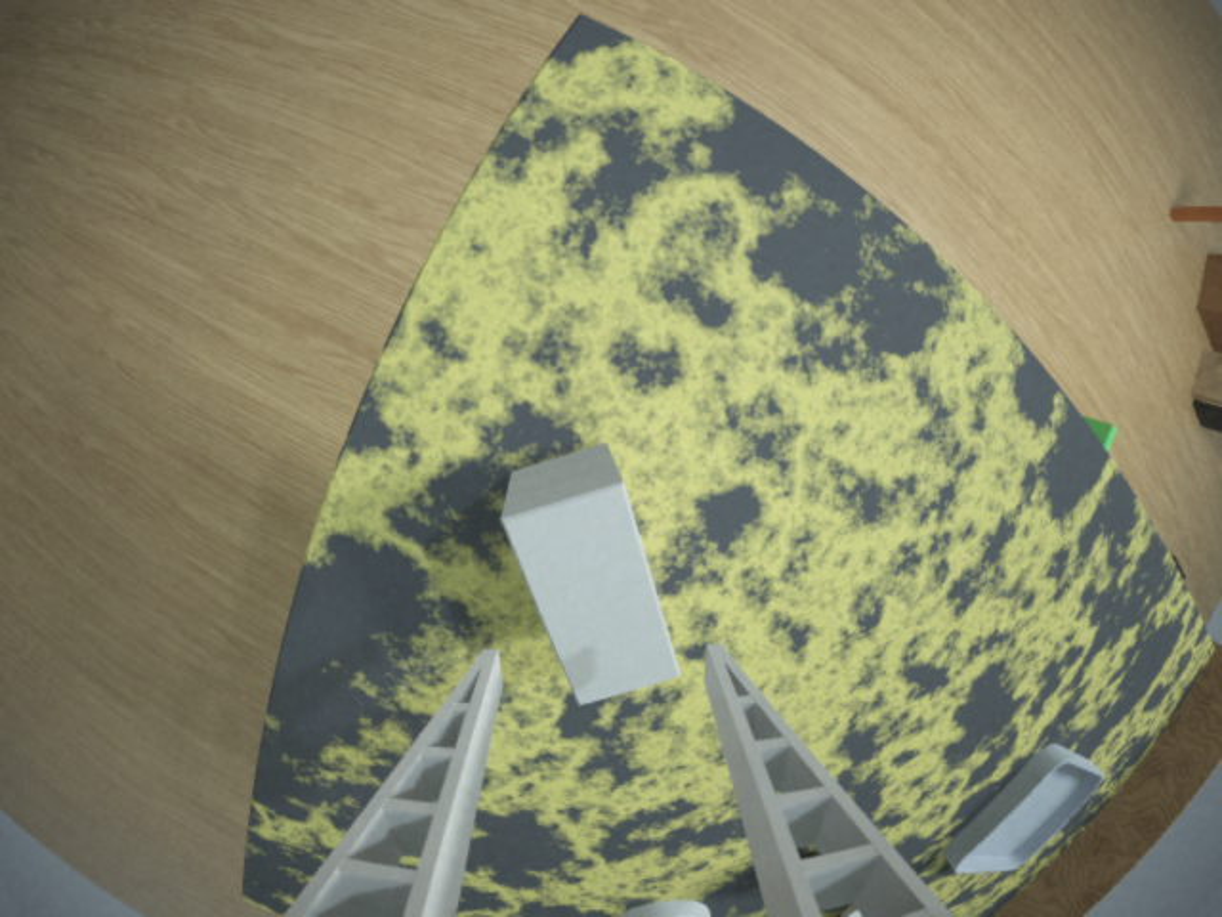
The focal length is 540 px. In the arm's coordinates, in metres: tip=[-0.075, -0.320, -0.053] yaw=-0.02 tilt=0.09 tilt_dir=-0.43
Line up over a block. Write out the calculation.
Block: at (589, 574)
Where the gripper would land: (592, 600)
Offset right in the picture ≈ -0.001 m
Offset up in the picture ≈ 0.011 m
Picture right, in the arm's axes = (cos(yaw), sin(yaw)) = (cos(-0.02), sin(-0.02)) = (1.000, -0.020)
Picture up, in the arm's axes = (-sin(yaw), cos(yaw)) = (0.020, 1.000)
Move = offset right × picture right + offset up × picture up = -0.001 × (1.000, -0.020) + 0.011 × (0.020, 1.000) = (-0.001, 0.011) m
Goal = tip + move = (-0.075, -0.320) + (-0.001, 0.011) = (-0.076, -0.309) m
Distance to move = √((-0.001)² + 0.011²) = 0.011 m
Lined up before the move (within 0.02 m)? 0.011 < 0.02, so yes
